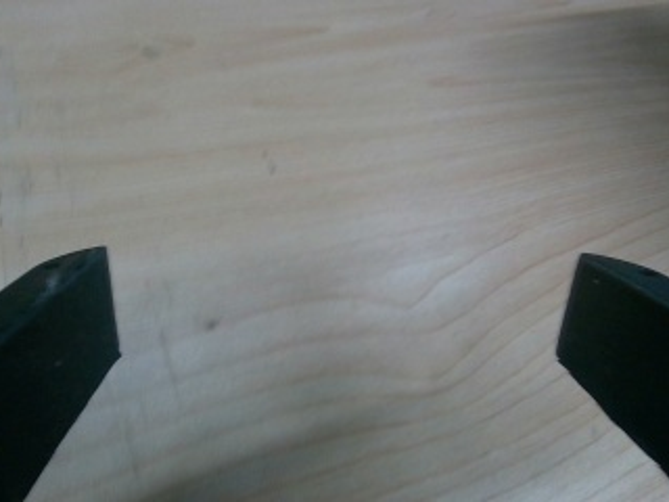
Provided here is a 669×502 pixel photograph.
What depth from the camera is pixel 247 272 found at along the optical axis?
0.149m

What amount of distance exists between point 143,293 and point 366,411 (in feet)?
0.252

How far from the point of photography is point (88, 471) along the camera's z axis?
0.361 feet

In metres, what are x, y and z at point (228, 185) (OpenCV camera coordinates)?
(-0.040, -0.025, 0.167)

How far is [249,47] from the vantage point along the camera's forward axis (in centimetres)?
21.5

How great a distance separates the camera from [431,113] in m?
0.211

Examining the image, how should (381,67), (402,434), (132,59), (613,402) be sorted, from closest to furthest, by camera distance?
(613,402) < (402,434) < (132,59) < (381,67)

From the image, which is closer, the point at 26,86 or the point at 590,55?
the point at 26,86

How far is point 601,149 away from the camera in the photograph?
0.720ft

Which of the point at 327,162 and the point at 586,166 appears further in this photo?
the point at 586,166

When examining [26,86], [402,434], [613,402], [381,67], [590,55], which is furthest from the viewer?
[590,55]

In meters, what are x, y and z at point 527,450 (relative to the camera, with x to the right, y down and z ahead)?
(0.056, 0.058, 0.136)

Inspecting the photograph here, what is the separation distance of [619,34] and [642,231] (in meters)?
0.157

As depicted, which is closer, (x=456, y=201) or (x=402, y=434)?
(x=402, y=434)

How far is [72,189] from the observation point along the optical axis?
0.153 meters

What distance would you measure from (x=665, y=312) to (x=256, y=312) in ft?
0.337

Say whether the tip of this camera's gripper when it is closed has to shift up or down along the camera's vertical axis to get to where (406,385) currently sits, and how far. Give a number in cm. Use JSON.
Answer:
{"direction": "down", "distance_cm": 3.3}

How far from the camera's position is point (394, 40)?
23.9 centimetres

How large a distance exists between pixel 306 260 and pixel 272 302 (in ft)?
0.065

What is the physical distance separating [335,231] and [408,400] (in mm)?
63

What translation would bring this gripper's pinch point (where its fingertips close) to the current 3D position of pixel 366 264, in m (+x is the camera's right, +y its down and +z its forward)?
(0.011, -0.003, 0.046)

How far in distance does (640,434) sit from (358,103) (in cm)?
16.5

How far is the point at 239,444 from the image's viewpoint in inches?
4.78

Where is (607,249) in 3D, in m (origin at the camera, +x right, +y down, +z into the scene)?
(0.105, 0.000, 0.185)

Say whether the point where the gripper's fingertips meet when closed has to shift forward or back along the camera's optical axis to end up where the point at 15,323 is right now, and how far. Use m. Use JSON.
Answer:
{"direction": "back", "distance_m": 0.055}

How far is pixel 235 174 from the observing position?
0.560 ft

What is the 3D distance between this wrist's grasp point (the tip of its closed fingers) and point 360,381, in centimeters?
4.0
